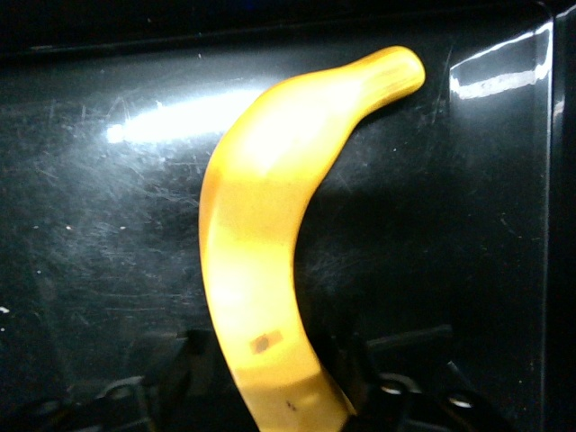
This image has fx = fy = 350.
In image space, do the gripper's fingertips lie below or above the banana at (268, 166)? Below
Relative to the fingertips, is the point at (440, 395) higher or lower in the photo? Lower
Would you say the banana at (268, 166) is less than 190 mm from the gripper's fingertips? Yep
